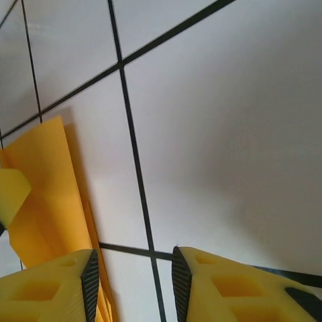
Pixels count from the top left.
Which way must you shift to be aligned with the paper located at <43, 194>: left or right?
Left.
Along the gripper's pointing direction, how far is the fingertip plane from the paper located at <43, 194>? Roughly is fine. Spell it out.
Ten centimetres.
